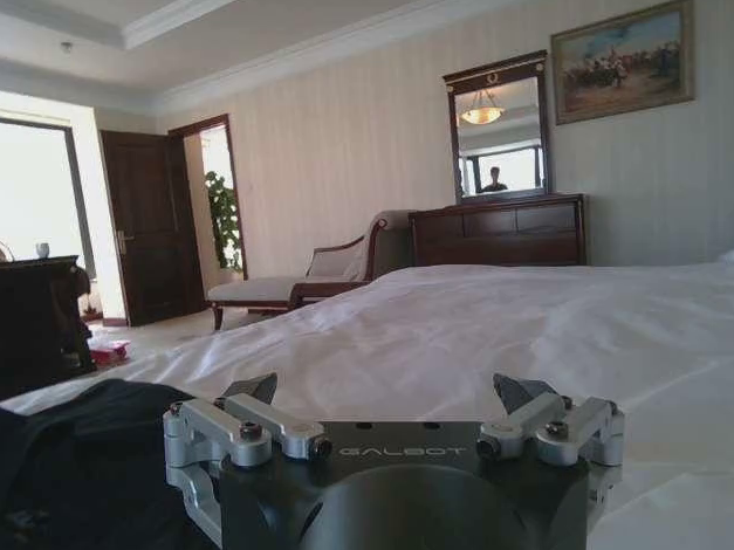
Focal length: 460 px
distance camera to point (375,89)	384.5 centimeters
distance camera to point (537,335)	68.6 centimeters
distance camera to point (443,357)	63.0 centimeters
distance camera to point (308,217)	435.2 centimeters
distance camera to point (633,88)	295.0 centimeters
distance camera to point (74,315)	330.4 centimeters
